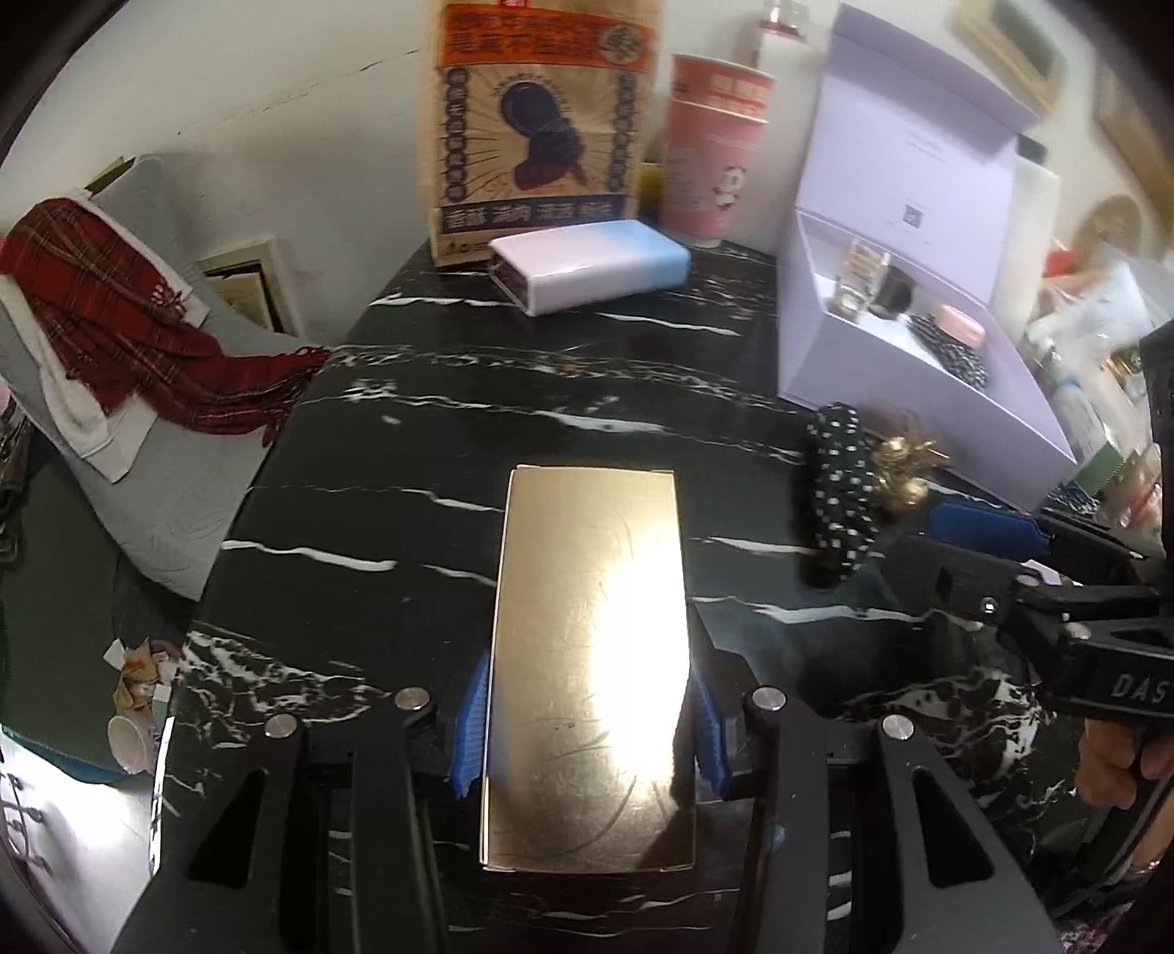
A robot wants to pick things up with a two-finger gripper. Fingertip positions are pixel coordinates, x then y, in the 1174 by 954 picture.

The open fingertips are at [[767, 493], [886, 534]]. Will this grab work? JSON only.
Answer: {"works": true}

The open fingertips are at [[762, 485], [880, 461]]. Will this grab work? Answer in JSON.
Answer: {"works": false, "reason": "blocked"}

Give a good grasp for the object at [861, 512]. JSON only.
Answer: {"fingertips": [[776, 467], [881, 525]]}

